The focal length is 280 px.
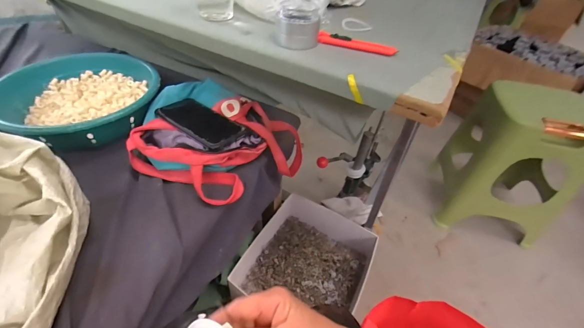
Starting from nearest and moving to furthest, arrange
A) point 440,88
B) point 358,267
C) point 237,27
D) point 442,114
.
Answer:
1. point 442,114
2. point 440,88
3. point 237,27
4. point 358,267

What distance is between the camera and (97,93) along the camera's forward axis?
564 mm

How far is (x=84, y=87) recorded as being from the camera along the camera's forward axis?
57.2 centimetres

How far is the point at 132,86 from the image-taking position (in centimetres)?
58.6

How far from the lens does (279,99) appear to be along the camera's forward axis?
25.66 inches

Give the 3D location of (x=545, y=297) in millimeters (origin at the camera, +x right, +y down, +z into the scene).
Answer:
(812, 429, 909)

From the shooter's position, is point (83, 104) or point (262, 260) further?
point (262, 260)

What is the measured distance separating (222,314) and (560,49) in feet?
6.33

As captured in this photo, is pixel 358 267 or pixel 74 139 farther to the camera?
pixel 358 267

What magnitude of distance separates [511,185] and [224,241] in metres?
1.31

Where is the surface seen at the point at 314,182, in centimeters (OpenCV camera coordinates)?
(9.6, 7.7, 119.2)

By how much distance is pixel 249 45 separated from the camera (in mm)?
443

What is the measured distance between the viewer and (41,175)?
0.994 feet

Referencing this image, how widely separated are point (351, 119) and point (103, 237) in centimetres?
45.4

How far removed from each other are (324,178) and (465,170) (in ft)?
1.68

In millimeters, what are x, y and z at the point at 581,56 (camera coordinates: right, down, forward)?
(1384, -513, 1357)

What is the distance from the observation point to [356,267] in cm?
74.8

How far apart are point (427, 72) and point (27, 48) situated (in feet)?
3.30

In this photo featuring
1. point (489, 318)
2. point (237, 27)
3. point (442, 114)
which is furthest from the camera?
point (489, 318)

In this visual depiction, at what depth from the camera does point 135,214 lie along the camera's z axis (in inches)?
16.12

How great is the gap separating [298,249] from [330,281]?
0.11 meters

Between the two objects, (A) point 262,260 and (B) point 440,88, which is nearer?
(B) point 440,88

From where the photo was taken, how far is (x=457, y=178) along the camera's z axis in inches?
41.21
